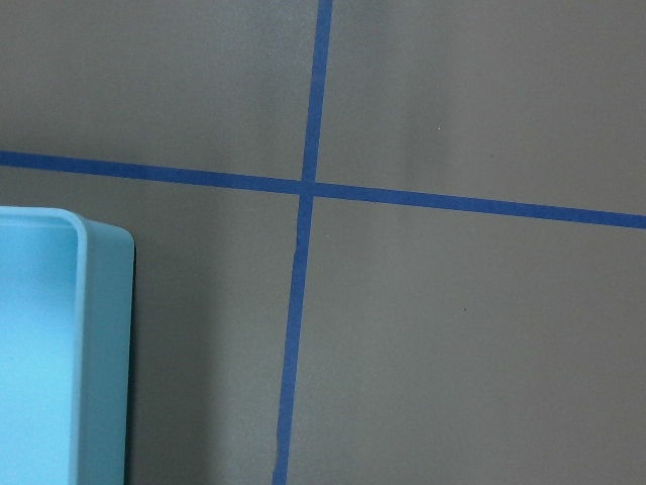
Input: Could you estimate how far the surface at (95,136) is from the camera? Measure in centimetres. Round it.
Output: approx. 33 centimeters
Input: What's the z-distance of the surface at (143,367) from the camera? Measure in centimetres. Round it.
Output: approx. 34 centimeters
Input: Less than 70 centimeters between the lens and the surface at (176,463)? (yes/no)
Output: yes
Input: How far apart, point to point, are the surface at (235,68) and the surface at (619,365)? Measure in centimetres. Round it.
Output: approx. 37 centimeters
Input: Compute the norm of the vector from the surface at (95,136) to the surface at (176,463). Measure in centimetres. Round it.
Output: approx. 24 centimeters
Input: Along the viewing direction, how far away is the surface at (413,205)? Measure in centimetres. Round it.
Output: approx. 35 centimeters
